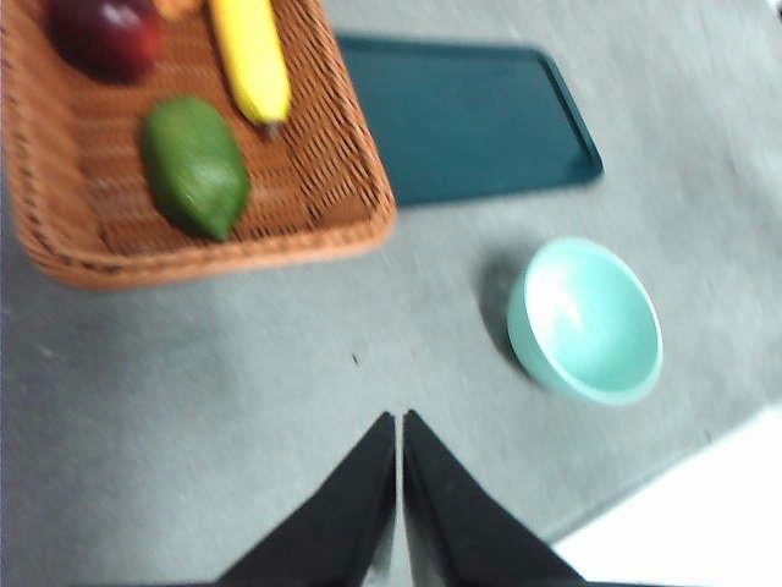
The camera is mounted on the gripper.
If a level laser beam moves upward across the image from its bottom, which of the dark red-purple fruit at (104, 31) or the dark green avocado at (193, 168) does it cross first?
the dark green avocado
For a person standing where the camera is and facing the same way, which hand, left or right, is farther from the dark red-purple fruit at (104, 31)?
right
